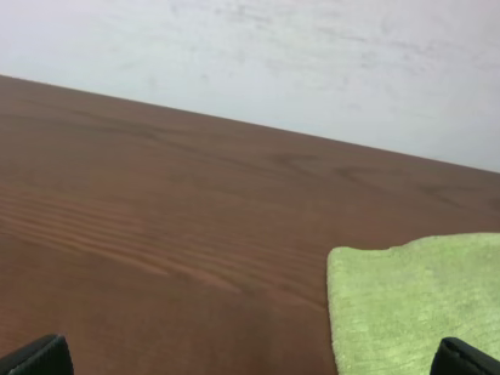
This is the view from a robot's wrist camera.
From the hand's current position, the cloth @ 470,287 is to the right.
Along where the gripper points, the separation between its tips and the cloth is 23.6 cm.
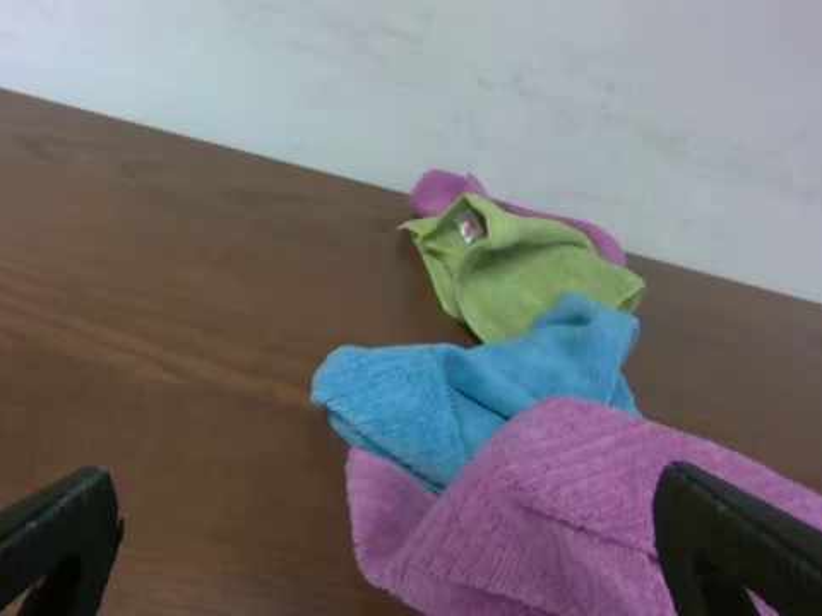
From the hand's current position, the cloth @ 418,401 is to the right.
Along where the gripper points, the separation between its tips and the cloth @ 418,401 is 16.7 cm.
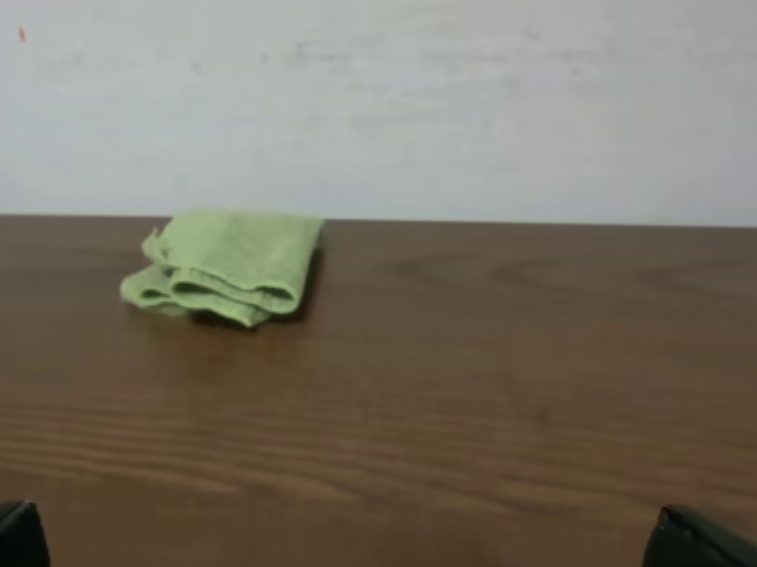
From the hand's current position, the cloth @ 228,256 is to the left.
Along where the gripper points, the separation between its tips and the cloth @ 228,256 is 37.5 cm.
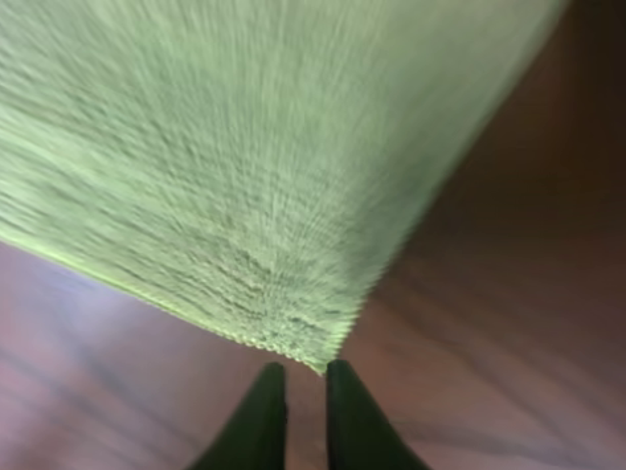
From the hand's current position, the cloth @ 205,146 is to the left.
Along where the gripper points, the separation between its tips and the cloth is 4.7 cm.
